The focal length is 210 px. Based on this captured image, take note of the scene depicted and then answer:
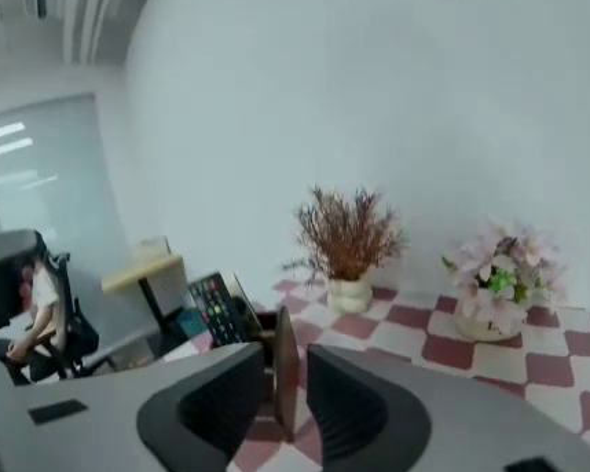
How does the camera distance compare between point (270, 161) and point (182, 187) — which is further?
point (182, 187)

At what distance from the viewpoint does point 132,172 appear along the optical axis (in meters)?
1.533

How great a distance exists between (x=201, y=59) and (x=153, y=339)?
7.035 ft

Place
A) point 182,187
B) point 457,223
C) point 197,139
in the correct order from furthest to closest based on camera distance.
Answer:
point 182,187 → point 197,139 → point 457,223

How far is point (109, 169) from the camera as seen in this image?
1.391 metres

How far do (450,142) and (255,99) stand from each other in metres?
0.504

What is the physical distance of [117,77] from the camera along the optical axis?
4.274ft

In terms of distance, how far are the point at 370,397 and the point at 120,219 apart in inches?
83.22

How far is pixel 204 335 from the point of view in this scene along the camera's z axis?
444 mm

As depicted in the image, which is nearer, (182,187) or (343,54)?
(343,54)

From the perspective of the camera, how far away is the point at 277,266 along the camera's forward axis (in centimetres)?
70.8

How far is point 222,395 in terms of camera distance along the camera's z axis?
6.7 centimetres

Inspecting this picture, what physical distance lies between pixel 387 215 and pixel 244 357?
1.263ft

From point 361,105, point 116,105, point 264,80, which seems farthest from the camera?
point 116,105

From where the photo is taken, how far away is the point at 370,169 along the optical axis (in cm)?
41.1

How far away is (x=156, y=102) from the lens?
962mm

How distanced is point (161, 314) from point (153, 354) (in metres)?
0.358

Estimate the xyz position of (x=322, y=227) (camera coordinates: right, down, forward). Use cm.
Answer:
(6.3, -1.9, 47.1)

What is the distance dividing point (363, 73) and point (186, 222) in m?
1.100

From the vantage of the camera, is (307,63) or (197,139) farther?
(197,139)

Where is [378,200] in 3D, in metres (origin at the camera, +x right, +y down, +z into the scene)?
(0.175, -0.075, 0.419)

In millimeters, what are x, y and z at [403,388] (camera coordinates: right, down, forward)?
(39, 53, 58)

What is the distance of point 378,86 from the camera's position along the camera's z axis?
0.342m
